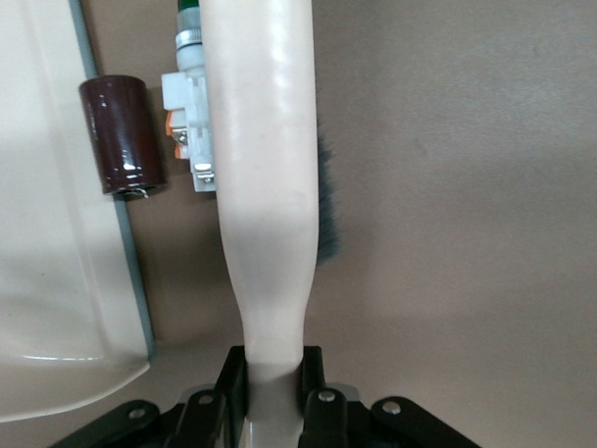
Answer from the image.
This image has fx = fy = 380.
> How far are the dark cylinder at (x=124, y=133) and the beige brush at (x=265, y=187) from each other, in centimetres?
It's about 8.7 cm.
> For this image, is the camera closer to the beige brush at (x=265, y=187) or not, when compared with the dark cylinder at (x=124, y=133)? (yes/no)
yes
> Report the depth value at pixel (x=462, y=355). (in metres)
Close to 0.187 m.
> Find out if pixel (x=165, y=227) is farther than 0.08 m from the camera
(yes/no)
yes
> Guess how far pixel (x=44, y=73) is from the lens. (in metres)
That's 0.186 m.
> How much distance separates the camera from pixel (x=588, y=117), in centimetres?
Close to 16.8 cm.
